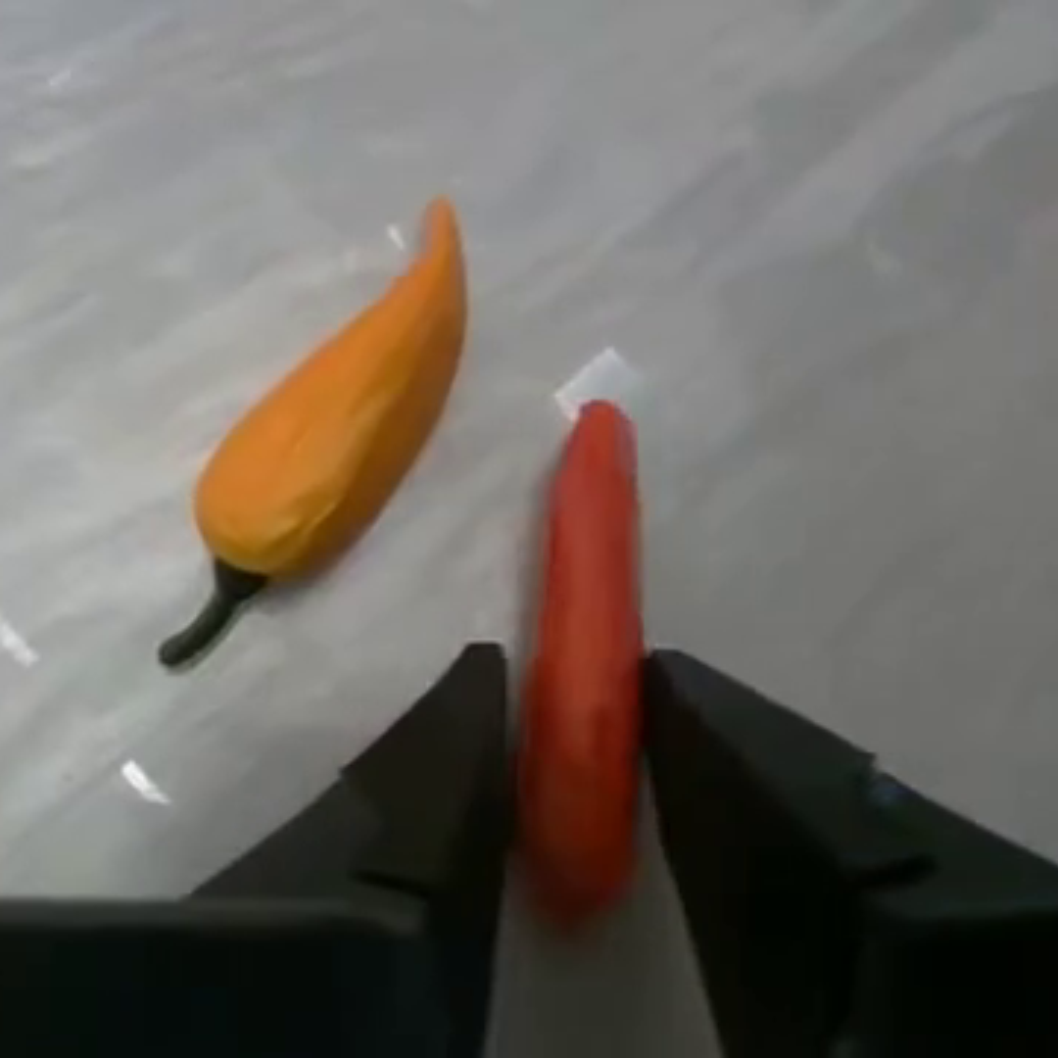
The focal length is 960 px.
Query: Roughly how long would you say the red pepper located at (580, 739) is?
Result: 5.5 cm
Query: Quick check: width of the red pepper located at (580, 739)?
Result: 1.0 cm
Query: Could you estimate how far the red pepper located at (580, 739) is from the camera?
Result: 8.9 cm
